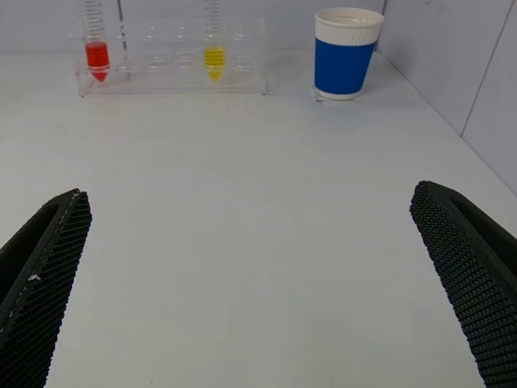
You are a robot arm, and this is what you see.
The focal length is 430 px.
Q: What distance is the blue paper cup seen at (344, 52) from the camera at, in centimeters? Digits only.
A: 47.3
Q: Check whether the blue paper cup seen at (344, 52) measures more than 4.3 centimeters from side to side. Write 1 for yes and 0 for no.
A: 1
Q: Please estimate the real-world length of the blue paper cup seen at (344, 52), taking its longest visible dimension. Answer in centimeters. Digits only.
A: 11.1
